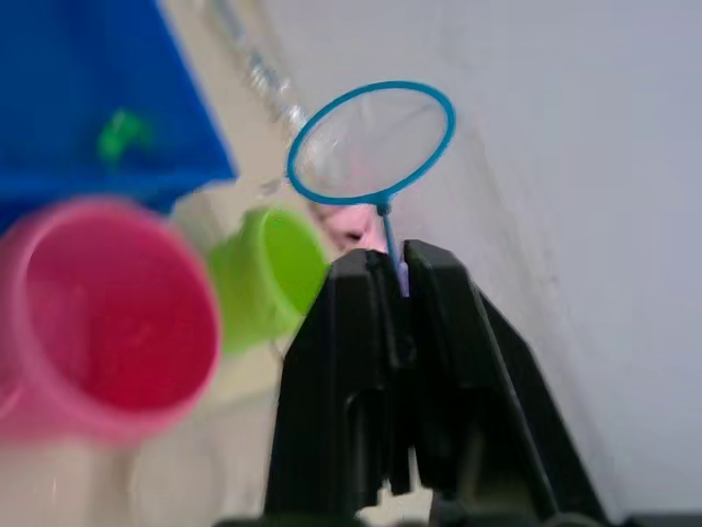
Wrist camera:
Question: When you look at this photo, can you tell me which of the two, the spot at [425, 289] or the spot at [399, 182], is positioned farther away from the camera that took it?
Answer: the spot at [399, 182]

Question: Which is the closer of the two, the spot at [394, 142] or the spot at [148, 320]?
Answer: the spot at [394, 142]

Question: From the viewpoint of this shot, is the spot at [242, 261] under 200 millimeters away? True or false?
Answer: false

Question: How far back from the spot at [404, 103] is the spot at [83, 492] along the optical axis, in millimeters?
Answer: roughly 31 millimeters

